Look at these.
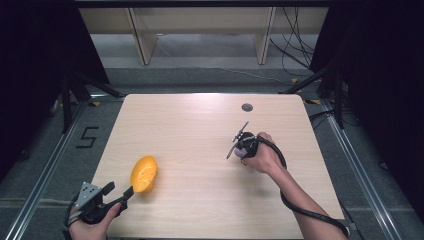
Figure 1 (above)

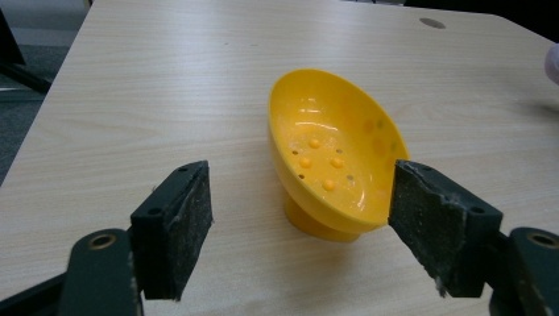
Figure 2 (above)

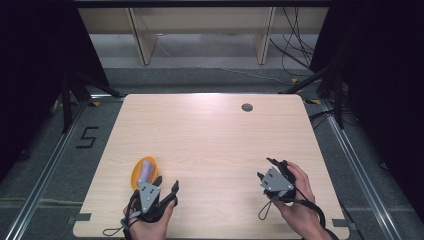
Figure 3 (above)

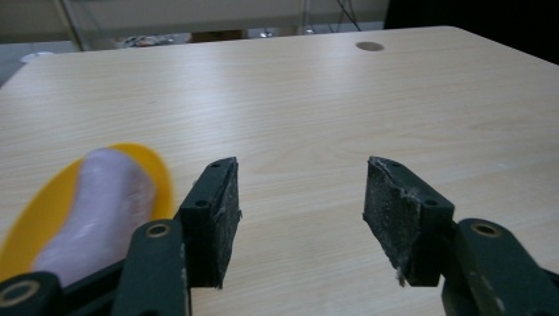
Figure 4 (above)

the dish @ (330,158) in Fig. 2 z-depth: 7.6 inches.
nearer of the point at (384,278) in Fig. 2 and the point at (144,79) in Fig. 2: The point at (384,278) in Fig. 2.
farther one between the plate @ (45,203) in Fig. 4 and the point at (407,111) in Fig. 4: The point at (407,111) in Fig. 4.
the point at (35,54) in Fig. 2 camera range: 61.3 inches.
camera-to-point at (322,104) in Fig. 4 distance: 13.7 inches.
